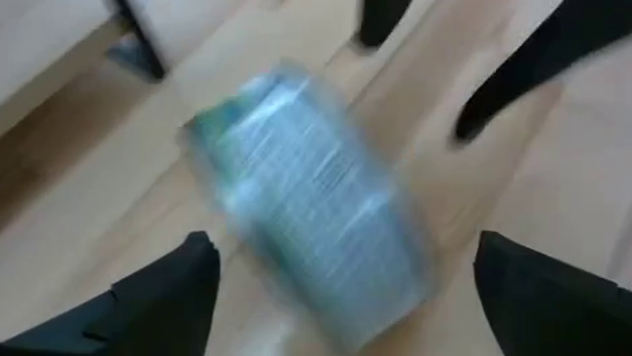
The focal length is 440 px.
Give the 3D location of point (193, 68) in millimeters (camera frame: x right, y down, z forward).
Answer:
(-65, -58, 229)

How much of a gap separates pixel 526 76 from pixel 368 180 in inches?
2.21

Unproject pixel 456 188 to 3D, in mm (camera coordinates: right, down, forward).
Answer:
(56, 4, 177)

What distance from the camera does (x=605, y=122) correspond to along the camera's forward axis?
0.606 feet

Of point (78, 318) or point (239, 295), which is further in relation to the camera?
point (239, 295)

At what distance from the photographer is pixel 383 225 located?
4.02 inches

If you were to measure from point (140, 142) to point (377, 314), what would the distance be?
150 millimetres

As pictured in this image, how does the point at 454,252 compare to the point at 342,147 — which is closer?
the point at 342,147

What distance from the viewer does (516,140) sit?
0.18 metres

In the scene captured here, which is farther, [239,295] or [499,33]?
[499,33]

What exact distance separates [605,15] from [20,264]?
0.22 metres

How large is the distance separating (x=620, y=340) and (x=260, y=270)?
124 millimetres

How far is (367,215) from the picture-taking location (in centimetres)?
10.2

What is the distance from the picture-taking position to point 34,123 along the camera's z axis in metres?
0.22

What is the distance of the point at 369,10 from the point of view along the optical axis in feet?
0.49

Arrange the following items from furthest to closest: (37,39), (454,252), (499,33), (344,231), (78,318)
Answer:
(499,33) → (37,39) → (454,252) → (344,231) → (78,318)

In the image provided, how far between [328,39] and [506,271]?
168 mm

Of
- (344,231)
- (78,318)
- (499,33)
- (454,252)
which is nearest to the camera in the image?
(78,318)

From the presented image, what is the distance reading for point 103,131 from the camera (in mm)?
214

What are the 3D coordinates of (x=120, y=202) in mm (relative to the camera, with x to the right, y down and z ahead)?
(-87, 11, 192)

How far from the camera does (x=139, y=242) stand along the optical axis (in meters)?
0.18

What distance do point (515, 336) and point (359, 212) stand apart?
41 mm

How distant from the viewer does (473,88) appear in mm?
201
